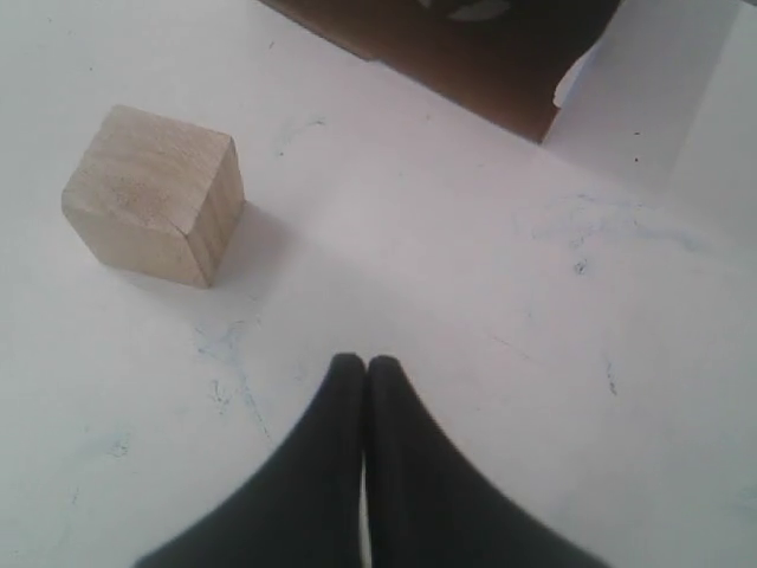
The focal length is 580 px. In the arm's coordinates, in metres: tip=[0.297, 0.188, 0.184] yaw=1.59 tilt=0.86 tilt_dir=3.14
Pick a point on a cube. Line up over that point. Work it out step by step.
Cube: pixel (154, 194)
Going straight down, the gripper lands at: (356, 509)
Error right in the picture ≈ -0.099 m
Error up in the picture ≈ 0.128 m
Picture right, in the arm's axes = (cos(yaw), sin(yaw)) = (cos(1.59), sin(1.59)) = (-0.019, 1.000)
Picture up, in the arm's axes = (-sin(yaw), cos(yaw)) = (-1.000, -0.019)
Move = error right * picture right + error up * picture up = -0.099 * (-0.019, 1.000) + 0.128 * (-1.000, -0.019) = (-0.126, -0.101) m
Goal = tip + move = (0.297, 0.188) + (-0.126, -0.101) = (0.171, 0.087) m
Distance to move = sqrt((-0.126)^2 + (-0.101)^2) = 0.161 m
Lined up already (within 0.02 m)? 0.161 >= 0.02, so no
